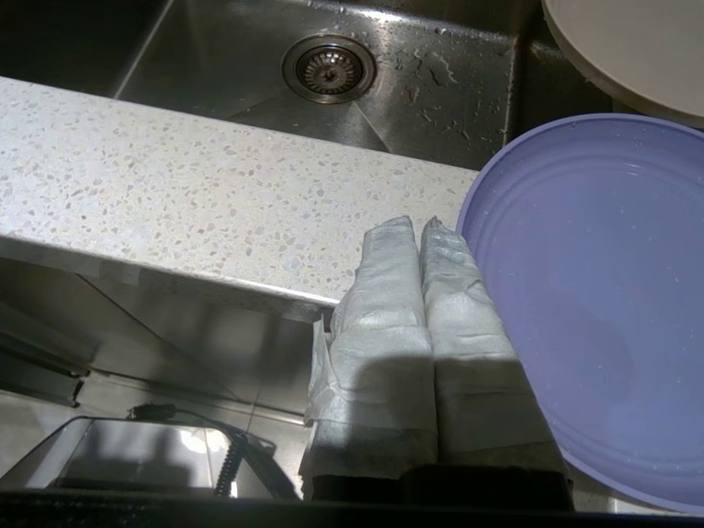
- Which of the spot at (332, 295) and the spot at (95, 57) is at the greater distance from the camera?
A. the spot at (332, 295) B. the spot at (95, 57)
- B
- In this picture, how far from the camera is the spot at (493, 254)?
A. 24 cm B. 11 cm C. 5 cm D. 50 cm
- A
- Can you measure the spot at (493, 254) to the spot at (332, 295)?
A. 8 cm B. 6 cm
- A
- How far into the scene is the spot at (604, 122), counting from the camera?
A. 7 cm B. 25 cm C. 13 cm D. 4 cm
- B
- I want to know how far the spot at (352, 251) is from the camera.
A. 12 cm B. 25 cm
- B
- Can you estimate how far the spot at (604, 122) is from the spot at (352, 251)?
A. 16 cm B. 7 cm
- A
